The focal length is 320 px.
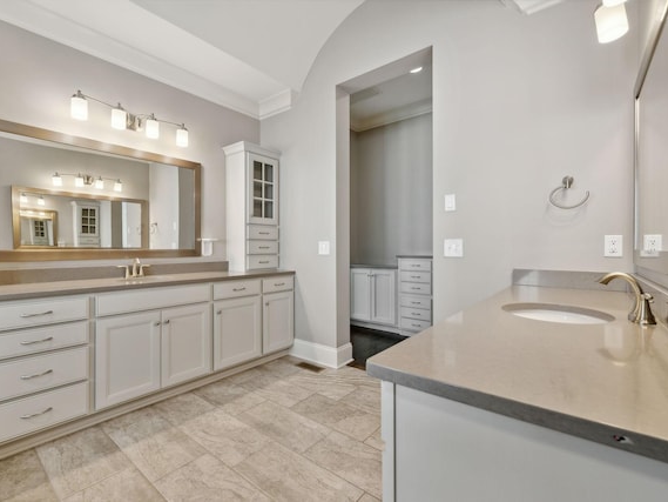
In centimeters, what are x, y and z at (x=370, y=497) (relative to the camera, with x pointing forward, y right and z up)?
(141, 16, -108)

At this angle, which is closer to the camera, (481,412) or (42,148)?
(481,412)

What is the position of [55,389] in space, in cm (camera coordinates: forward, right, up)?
(171, -157, -78)

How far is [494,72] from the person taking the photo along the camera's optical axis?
6.87 feet

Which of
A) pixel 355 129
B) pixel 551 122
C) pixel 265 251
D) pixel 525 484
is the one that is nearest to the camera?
pixel 525 484

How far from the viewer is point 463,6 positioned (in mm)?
2205

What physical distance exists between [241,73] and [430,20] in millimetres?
1658

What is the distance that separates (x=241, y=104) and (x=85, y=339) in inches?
103

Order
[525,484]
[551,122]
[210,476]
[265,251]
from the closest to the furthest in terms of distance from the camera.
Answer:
1. [525,484]
2. [210,476]
3. [551,122]
4. [265,251]

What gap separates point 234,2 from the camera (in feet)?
7.97

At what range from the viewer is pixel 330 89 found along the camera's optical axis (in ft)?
9.70

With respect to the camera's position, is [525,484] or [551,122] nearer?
[525,484]

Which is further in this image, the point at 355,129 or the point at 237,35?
the point at 355,129

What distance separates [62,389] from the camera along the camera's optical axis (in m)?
1.74

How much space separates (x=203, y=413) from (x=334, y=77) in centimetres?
292

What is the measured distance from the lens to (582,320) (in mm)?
1289

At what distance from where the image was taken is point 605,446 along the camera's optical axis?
18.1 inches

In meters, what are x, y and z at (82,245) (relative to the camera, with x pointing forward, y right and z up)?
(2.27, -1.87, 0.04)

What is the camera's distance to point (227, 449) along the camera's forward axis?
1708 mm

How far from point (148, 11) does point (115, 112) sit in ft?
2.41

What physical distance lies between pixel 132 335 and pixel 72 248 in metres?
0.83

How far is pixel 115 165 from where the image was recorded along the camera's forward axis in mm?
2457

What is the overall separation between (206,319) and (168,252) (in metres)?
0.76
